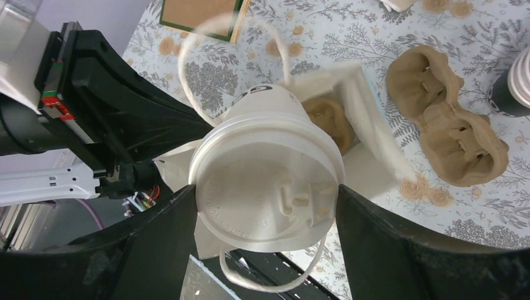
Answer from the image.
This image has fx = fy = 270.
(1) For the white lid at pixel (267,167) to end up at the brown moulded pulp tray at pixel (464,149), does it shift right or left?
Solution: Right
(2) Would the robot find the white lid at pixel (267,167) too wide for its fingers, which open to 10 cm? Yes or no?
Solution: No
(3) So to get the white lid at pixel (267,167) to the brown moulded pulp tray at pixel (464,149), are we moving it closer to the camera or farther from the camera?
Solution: Farther
